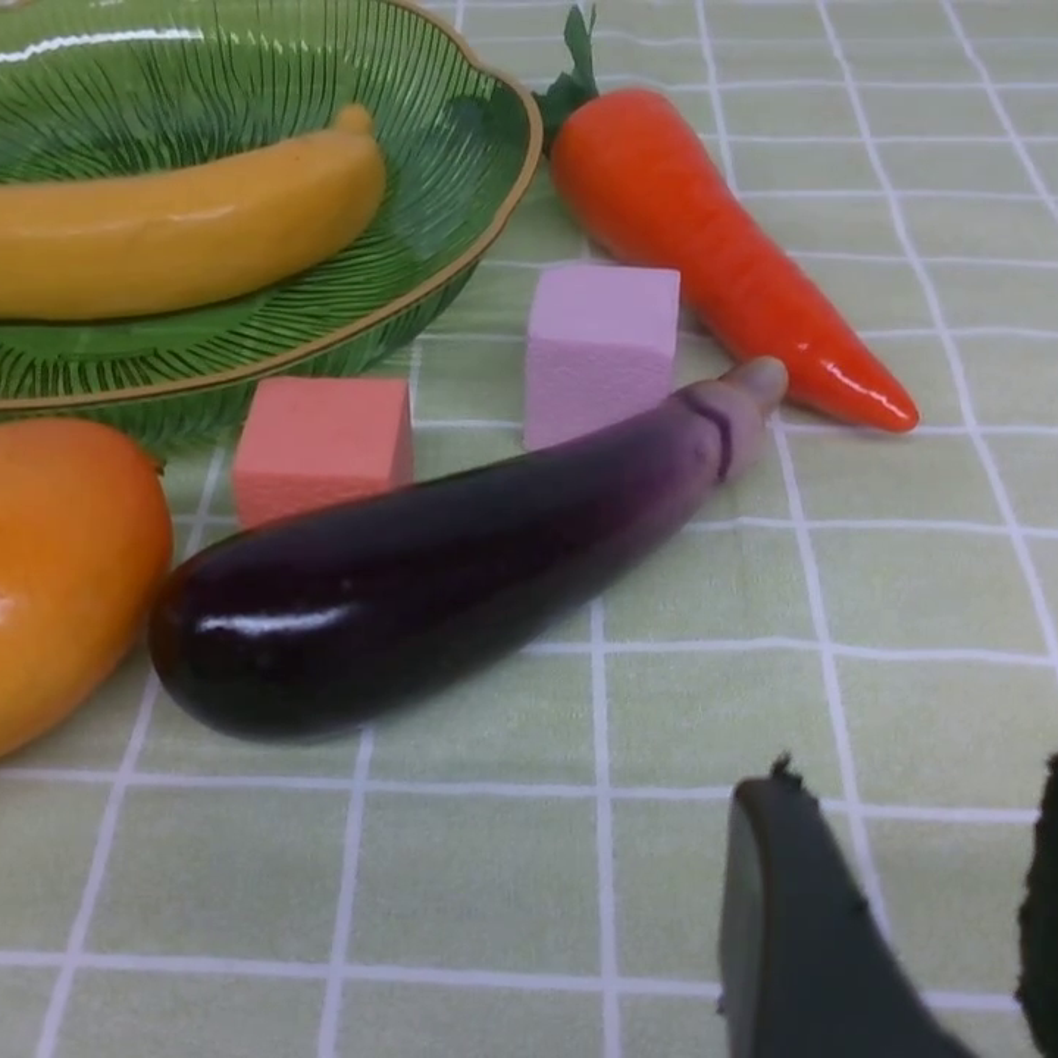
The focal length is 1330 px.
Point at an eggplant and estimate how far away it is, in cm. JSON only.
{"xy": [346, 607], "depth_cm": 24.5}
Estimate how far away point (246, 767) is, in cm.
26.7
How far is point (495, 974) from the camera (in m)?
0.231
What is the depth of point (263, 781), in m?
0.264
